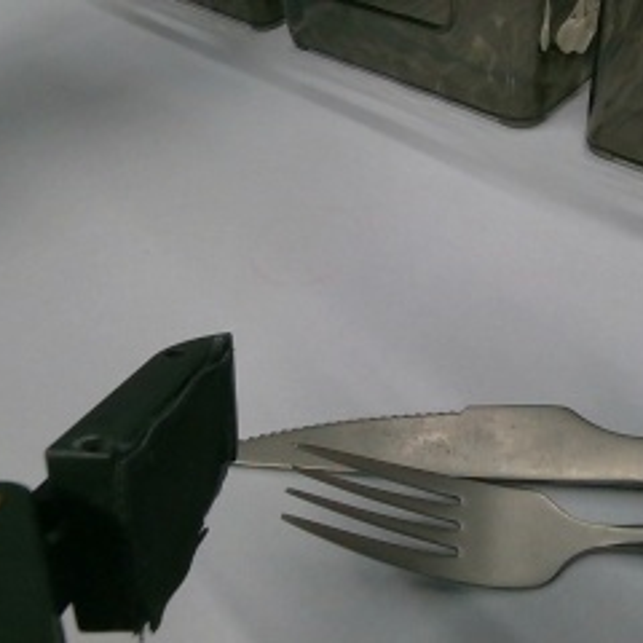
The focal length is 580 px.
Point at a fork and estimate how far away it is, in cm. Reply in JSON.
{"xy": [507, 539], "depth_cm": 12.8}
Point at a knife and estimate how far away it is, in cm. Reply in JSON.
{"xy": [505, 443], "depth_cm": 14.3}
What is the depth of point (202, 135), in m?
0.256
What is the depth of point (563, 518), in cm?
13.0
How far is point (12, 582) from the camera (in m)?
0.049
